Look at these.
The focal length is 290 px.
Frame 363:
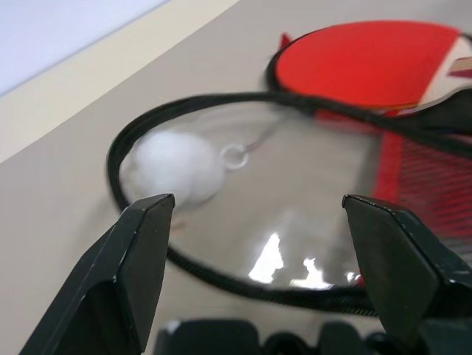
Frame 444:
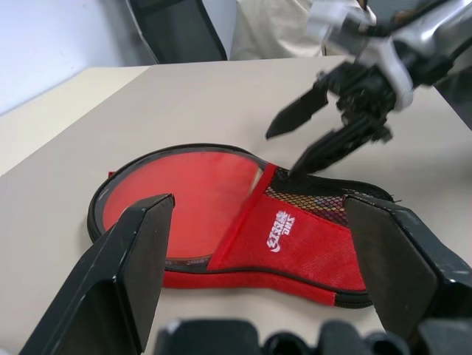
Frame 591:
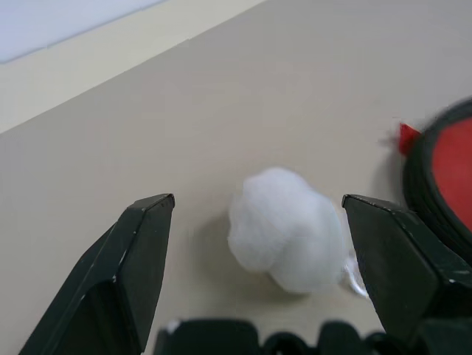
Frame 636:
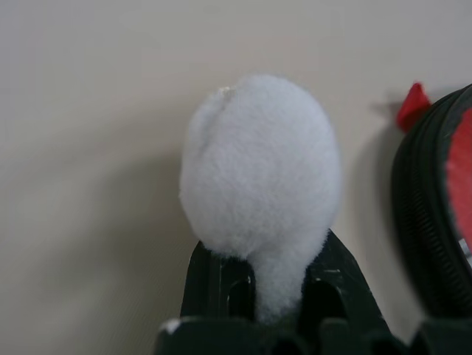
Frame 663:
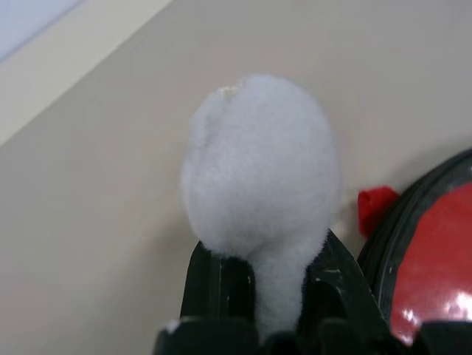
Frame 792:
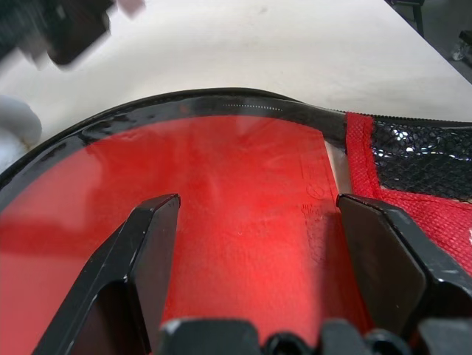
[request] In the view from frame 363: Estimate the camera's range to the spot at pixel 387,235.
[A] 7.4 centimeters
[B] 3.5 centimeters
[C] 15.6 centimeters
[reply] [A] 7.4 centimeters
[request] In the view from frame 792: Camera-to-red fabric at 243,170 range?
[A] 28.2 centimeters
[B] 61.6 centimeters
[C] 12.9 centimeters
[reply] [C] 12.9 centimeters
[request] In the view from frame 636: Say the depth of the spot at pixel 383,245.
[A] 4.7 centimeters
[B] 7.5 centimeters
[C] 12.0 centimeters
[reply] [C] 12.0 centimeters
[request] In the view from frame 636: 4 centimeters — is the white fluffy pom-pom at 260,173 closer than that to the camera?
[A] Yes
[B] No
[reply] [B] No
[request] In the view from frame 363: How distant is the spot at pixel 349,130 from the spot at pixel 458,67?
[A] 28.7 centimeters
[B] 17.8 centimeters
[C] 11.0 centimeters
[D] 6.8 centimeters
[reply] [C] 11.0 centimeters
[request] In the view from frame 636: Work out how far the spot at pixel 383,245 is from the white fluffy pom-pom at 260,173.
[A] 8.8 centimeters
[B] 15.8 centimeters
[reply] [A] 8.8 centimeters
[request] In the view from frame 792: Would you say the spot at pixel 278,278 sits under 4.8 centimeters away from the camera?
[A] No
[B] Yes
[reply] [A] No
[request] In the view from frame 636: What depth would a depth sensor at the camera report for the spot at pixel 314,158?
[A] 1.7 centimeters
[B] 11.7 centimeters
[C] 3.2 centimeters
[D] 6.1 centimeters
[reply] [D] 6.1 centimeters
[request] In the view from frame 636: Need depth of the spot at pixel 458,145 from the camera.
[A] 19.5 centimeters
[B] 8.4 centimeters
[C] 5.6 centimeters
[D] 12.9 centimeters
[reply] [D] 12.9 centimeters
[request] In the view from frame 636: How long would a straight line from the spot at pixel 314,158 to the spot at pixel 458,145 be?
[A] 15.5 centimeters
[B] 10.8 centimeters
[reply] [B] 10.8 centimeters
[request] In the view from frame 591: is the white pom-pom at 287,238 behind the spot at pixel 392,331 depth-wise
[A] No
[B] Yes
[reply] [B] Yes
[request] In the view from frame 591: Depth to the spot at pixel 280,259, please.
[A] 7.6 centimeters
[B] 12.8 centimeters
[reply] [B] 12.8 centimeters
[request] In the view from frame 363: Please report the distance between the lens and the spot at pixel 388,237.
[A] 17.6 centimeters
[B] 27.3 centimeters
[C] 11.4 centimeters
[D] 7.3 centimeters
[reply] [D] 7.3 centimeters
